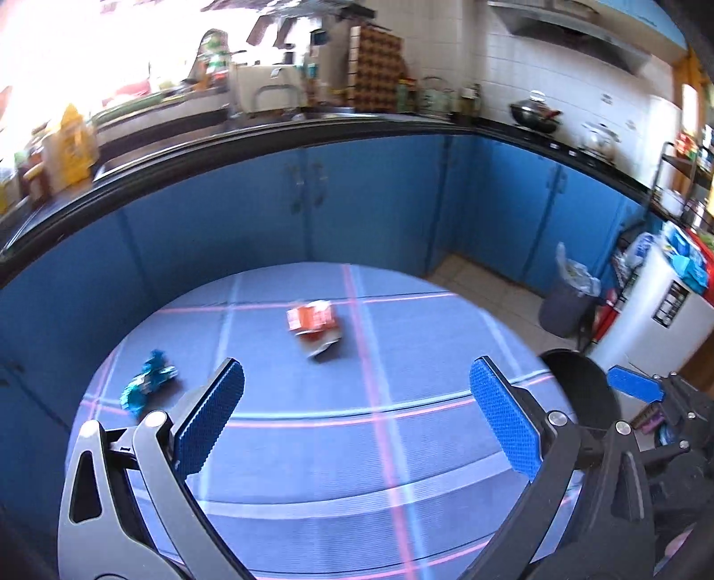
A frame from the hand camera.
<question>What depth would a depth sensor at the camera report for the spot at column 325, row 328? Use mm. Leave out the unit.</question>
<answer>293</answer>
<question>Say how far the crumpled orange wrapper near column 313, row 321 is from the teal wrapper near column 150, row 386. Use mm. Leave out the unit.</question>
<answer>195</answer>
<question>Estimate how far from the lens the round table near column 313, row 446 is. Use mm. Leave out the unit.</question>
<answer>209</answer>
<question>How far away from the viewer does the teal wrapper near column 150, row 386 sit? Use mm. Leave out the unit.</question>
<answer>213</answer>
